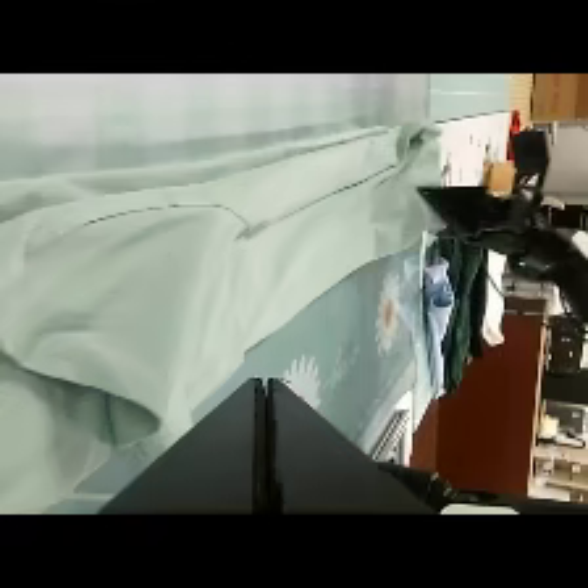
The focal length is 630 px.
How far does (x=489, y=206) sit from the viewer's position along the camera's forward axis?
760 millimetres

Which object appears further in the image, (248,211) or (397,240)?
(397,240)

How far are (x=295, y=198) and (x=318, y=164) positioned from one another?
2.36 inches

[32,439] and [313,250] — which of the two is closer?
[32,439]

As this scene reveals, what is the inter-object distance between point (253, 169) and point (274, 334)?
5.50 inches

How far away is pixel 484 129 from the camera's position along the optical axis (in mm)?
1354

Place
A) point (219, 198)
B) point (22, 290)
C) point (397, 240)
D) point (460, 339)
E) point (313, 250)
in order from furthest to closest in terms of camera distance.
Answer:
point (460, 339) > point (397, 240) > point (313, 250) > point (219, 198) > point (22, 290)

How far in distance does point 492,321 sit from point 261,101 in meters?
1.14

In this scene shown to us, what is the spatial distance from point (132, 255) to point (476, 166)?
3.700 feet

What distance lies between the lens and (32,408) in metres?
0.29

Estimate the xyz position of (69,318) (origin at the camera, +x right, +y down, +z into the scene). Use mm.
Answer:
(-100, 7, 308)

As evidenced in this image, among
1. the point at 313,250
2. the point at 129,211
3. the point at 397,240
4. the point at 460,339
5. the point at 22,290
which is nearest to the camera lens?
the point at 22,290

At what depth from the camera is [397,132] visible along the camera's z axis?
2.454 ft

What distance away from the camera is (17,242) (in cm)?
27.5

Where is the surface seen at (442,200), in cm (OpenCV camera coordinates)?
(20.9, -12.8, 78.1)

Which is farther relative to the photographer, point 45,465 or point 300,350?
point 300,350

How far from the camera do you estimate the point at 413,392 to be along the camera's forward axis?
100.2 cm

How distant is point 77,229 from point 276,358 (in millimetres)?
257

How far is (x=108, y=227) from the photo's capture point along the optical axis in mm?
327

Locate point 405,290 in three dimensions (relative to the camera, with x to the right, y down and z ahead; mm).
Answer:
(186, -20, 892)

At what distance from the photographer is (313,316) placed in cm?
59.7

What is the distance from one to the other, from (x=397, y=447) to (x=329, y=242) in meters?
0.45

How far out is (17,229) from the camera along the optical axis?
27.4 centimetres
